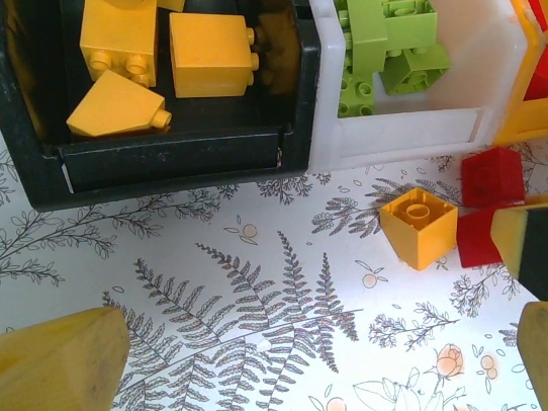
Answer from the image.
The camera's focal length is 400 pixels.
**With x growing to the right, is centre_x minus the red lego at 493,176's x greater than zero?**
No

**Which side of the gripper, from the camera's view, would a correct description put the orange-yellow lego at 420,227 on, right or left?**
Right

